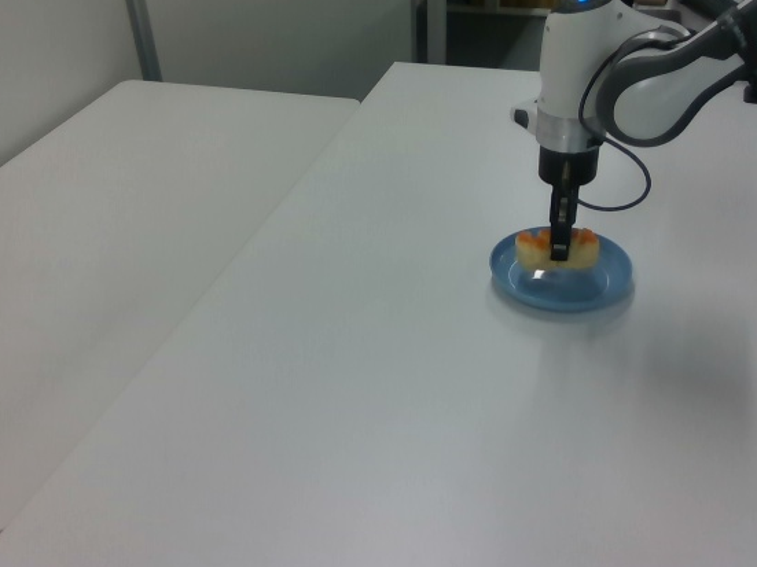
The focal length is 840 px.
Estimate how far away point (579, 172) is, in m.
1.068
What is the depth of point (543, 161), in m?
1.086
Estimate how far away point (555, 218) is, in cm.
108.4
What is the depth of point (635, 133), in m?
0.911
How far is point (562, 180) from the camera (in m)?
1.078
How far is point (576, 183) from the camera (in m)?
1.077
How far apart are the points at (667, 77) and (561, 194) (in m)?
0.242
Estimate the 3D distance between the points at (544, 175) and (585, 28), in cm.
20.5
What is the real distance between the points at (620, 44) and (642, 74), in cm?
10.2
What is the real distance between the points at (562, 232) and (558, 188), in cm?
5.8
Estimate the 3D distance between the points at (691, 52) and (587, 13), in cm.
13.7
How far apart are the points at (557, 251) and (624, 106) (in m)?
0.295
